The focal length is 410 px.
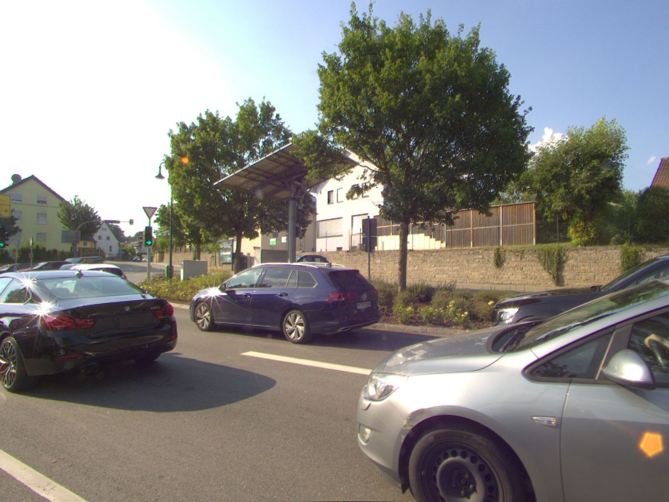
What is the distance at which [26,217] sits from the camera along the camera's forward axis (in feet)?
198

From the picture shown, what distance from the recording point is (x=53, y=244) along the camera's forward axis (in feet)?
204

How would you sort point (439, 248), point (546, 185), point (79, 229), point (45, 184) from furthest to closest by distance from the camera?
1. point (45, 184)
2. point (79, 229)
3. point (439, 248)
4. point (546, 185)

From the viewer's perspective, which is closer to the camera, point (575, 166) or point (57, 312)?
point (57, 312)

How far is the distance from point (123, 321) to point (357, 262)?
2745 centimetres

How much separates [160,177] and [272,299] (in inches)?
701

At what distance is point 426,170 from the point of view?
1195 cm

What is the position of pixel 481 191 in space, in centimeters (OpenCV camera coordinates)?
(354, -137, 978)

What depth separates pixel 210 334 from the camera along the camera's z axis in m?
8.67

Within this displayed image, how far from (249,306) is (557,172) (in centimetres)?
1710

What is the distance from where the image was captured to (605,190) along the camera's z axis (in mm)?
20232

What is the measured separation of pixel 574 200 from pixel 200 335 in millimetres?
19095

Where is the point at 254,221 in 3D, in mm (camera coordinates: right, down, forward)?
(-3448, -1244, 17941)

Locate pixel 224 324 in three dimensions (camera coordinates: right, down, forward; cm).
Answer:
(-233, 151, 880)

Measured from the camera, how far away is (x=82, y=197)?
56.6 meters

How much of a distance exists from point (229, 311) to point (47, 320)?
4023mm

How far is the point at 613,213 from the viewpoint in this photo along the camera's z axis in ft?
79.3

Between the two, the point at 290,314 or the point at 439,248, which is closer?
the point at 290,314

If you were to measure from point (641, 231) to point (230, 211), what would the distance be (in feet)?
62.6

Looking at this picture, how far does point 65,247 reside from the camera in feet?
207

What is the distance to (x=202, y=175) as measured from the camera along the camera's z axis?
1813 cm

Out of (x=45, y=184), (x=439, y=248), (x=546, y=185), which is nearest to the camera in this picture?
(x=546, y=185)

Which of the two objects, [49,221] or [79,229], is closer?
[79,229]
